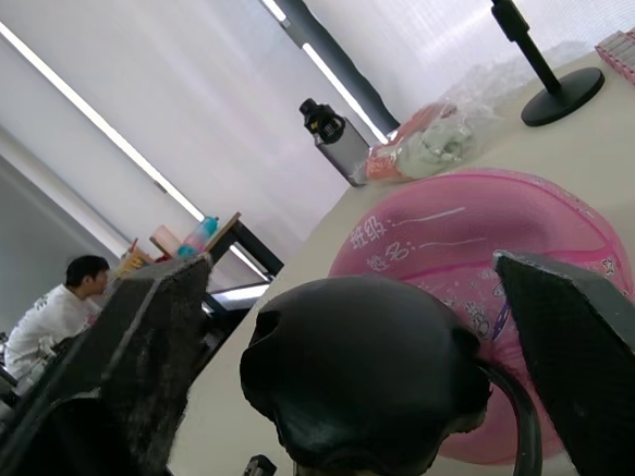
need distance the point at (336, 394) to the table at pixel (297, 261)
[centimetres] 74.9cm.
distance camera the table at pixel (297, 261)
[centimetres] 81.9cm.
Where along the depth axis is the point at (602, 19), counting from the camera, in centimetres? 62.3cm.
